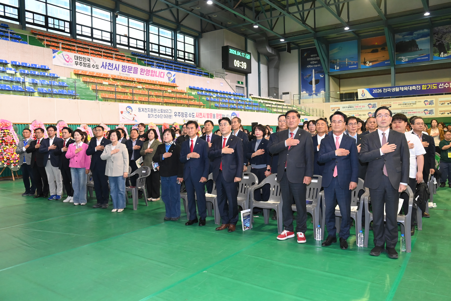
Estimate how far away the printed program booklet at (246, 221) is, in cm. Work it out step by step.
Edge pixels: (245, 209), (245, 229)
Real size ≈ 31.7 cm
Apparent size = 229 - 209 = 20 px
Focal length ≈ 300 px
Depth = focal length × real size / apparent size = 300 × 31.7 / 20 = 475.5 cm
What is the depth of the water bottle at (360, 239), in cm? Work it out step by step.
Edge pixels: (360, 230), (360, 247)
Real size ≈ 21.9 cm
Apparent size = 247 - 230 = 17 px
Depth = focal length × real size / apparent size = 300 × 21.9 / 17 = 386.5 cm
